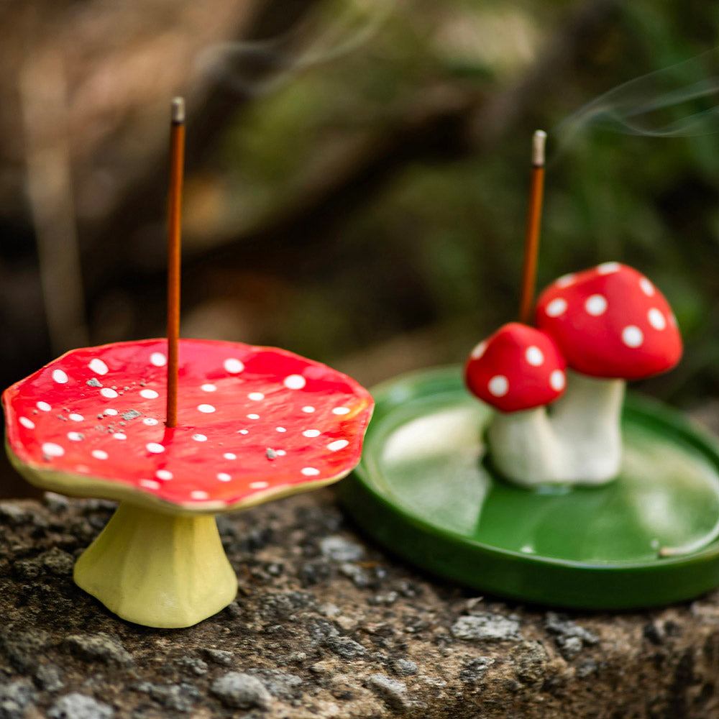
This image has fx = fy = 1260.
(1) How far is the red mushroom figurine near (603, 357) beyond the mushroom incense holder near (181, 463) as seen from the camera?
Solution: 0.080m
(2) How far is point (679, 449) beyond the yellow mushroom stem near (157, 568) as seen from the camera?
Solution: 0.121m
(3) How far is point (575, 419) beyond the incense stick near (175, 246) as seen from the camera?
Solution: 0.099m
(4) How far is the yellow mushroom stem near (157, 568) away from the mushroom incense holder near (181, 463)?
Solution: 0.040m
(5) How long would a straight line from point (575, 419) to the red mushroom figurine near (603, 357) be?
Solution: 0.034m
